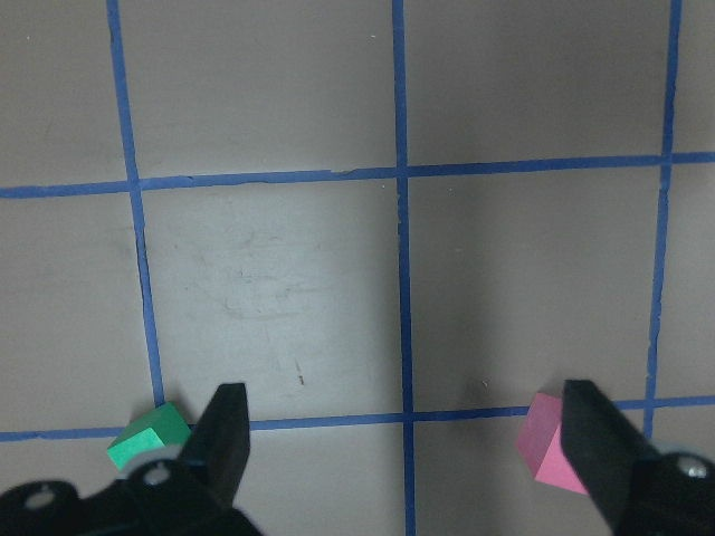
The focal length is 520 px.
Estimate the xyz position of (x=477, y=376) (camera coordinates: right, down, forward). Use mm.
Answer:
(108, 107, 508)

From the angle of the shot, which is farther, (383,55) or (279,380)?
(279,380)

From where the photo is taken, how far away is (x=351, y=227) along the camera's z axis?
0.478 metres

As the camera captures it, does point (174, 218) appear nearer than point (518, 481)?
Yes

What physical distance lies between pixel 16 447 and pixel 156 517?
543 mm

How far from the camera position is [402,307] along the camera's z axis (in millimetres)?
493

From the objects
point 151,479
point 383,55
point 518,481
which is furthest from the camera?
point 518,481

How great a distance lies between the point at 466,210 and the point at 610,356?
0.668ft

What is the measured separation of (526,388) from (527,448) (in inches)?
2.21

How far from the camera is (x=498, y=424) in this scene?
518mm

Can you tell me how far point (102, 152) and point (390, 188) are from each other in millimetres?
257

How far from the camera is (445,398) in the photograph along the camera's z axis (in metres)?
0.512

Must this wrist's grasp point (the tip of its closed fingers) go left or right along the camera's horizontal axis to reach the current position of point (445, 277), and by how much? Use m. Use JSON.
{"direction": "right", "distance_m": 0.062}

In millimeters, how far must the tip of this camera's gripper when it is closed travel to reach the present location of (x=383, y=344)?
343

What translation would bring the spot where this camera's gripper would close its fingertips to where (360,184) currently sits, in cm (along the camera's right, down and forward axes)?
(-1.7, -11.2, 31.1)

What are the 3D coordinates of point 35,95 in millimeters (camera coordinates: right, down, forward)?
(-286, -148, 449)

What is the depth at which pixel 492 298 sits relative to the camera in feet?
1.619

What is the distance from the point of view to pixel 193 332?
493mm

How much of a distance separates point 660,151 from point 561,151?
91mm

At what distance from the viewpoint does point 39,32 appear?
440mm

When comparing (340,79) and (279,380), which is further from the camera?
(279,380)

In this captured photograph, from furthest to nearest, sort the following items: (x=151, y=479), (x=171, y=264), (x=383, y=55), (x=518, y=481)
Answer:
(x=518, y=481) > (x=171, y=264) > (x=383, y=55) > (x=151, y=479)

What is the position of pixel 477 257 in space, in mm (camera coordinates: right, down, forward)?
(103, -9, 485)

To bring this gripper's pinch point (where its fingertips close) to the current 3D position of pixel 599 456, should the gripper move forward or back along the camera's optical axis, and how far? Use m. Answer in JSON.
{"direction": "back", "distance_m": 0.039}

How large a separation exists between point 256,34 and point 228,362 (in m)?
0.298

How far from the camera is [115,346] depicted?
494mm

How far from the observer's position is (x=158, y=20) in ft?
1.444
